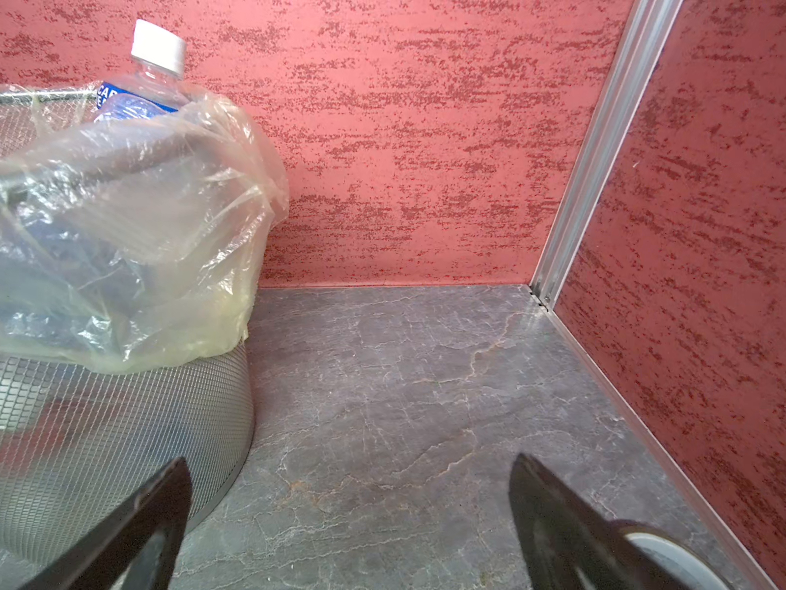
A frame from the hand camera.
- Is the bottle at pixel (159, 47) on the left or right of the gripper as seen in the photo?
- Left
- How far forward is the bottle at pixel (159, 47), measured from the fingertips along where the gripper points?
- Around 0.199 metres
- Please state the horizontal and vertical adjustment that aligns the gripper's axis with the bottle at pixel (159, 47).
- 0.118 metres to the left, then 0.121 metres up
